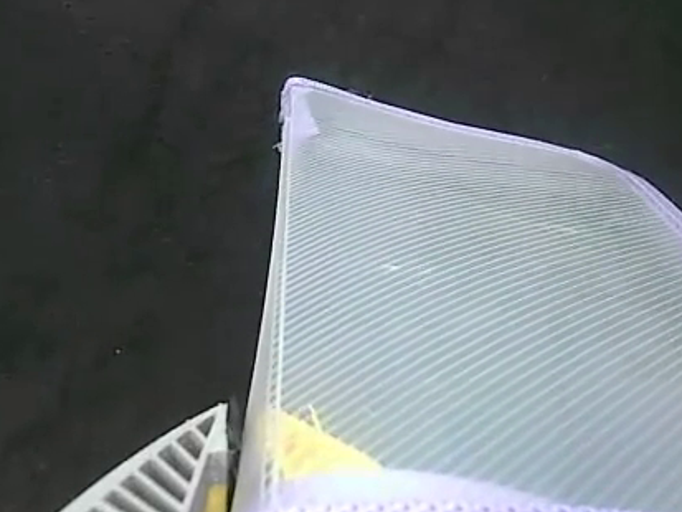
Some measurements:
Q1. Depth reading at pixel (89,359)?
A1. It's about 9.6 in away.

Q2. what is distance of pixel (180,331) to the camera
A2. The camera is 9.8 in from pixel (180,331).

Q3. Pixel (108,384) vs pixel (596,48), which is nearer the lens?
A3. Pixel (108,384), it seems.

